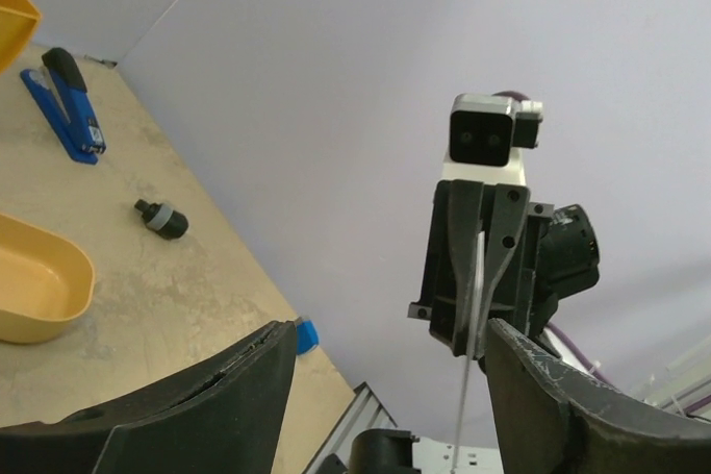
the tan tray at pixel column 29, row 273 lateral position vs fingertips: 35.5 cm left
